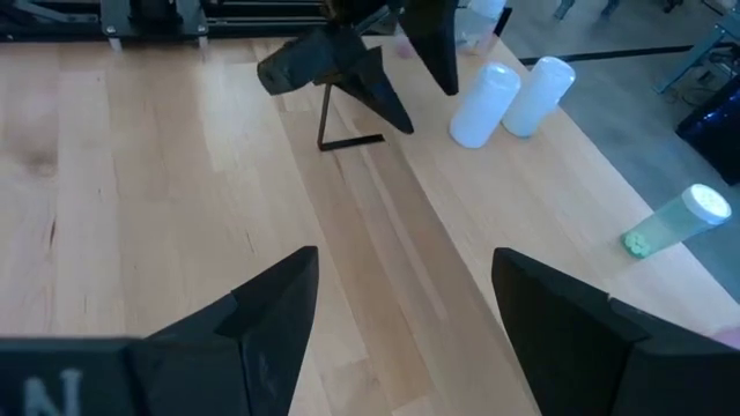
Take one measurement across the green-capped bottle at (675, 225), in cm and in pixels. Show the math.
Actual span ≈ 2.8 cm
Edge pixels: (666, 204), (683, 241)
Span in the image = √((683 − 666)² + (241 − 204)²) = 41 px
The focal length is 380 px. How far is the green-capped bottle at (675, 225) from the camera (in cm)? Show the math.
Depth = focal length × actual span / span in the image = 380 × 2.8 / 41 = 26.0 cm
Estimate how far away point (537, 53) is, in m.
2.525
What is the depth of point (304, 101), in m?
0.516
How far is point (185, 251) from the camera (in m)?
0.358
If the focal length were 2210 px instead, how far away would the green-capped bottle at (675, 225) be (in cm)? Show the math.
Depth = focal length × actual span / span in the image = 2210 × 2.8 / 41 = 150.9 cm
